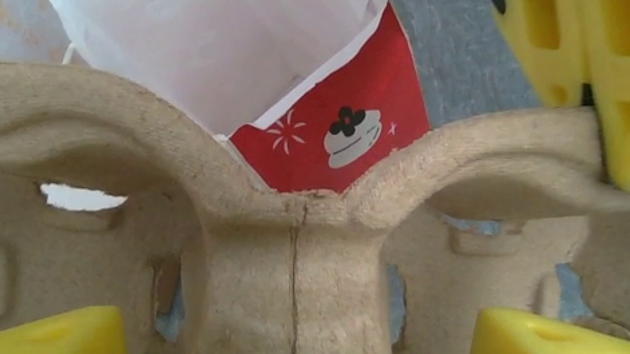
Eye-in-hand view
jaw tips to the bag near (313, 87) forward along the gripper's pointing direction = 17.3 cm
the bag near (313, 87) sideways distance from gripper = 0.7 cm to the right
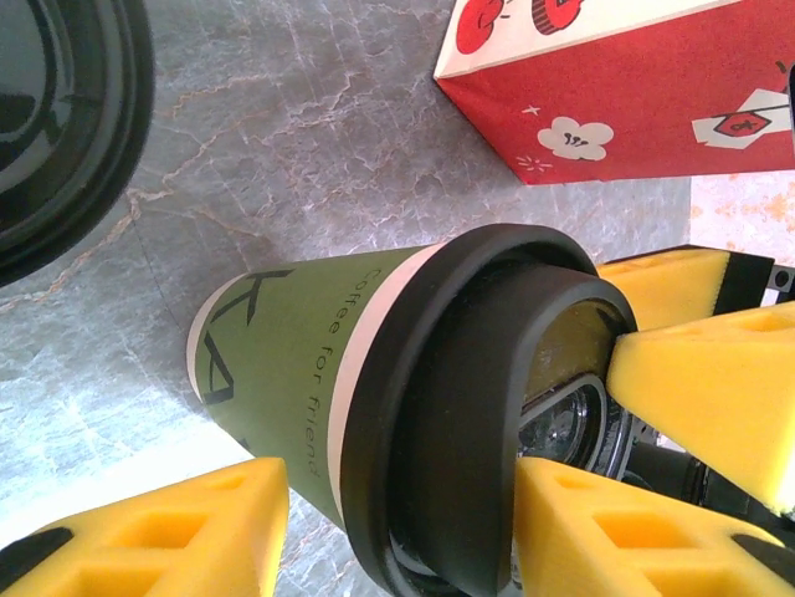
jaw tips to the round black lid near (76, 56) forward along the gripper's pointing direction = 3.3 cm
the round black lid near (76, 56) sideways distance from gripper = 6.2 cm to the left
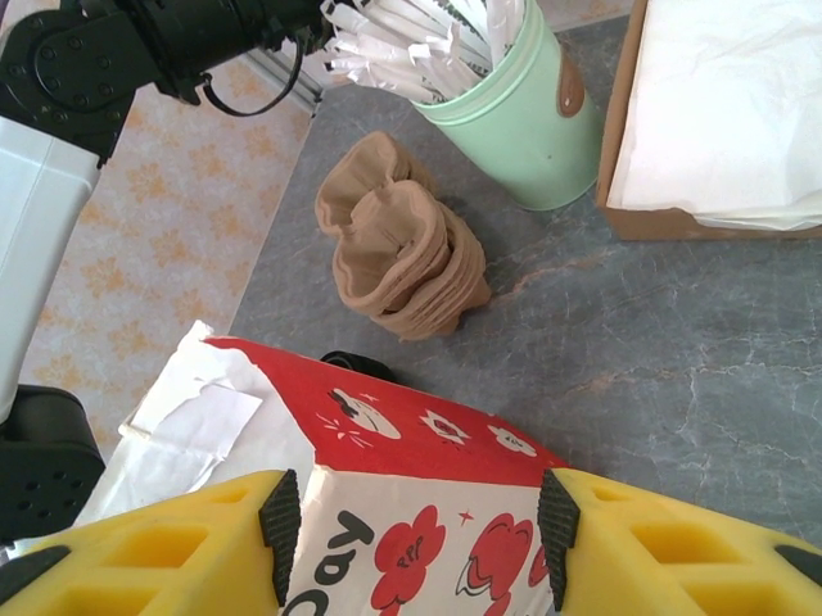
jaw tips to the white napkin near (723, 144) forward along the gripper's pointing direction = 26.9 cm
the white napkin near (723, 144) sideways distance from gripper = 20.0 cm to the right
